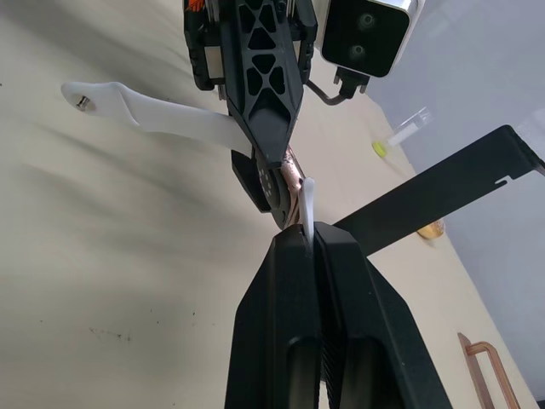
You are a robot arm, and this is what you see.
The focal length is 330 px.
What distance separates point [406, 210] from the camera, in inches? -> About 10.4 inches
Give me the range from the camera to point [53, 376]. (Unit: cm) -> About 12.0 centimetres
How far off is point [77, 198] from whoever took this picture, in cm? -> About 16.4 centimetres
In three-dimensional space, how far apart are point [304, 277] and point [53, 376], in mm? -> About 112 millimetres
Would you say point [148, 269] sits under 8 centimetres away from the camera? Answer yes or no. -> No
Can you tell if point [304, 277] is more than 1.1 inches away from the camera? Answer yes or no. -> Yes
